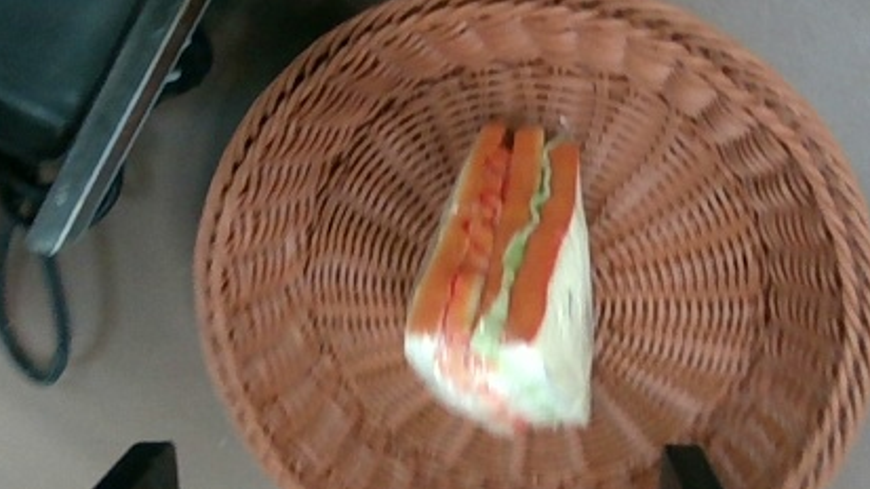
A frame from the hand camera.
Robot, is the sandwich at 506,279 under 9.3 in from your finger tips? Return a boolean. True
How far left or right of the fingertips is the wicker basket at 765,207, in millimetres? Roughly 135 mm right.
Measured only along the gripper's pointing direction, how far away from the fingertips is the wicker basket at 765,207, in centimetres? About 19.5 cm, forward only.
